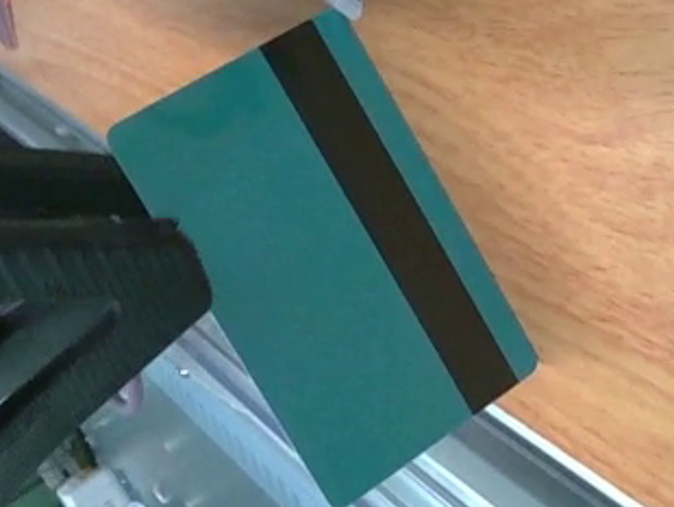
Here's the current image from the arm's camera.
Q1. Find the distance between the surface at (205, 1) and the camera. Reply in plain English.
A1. Roughly 215mm from the viewpoint.

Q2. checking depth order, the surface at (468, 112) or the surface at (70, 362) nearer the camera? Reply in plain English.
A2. the surface at (70, 362)

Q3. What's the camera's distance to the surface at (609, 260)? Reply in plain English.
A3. I'd say 148mm.

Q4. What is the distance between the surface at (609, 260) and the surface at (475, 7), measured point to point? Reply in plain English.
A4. Estimated: 48mm.

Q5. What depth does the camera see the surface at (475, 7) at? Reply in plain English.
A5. Depth: 143mm.

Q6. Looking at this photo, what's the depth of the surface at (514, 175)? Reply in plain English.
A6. I'd estimate 157mm.

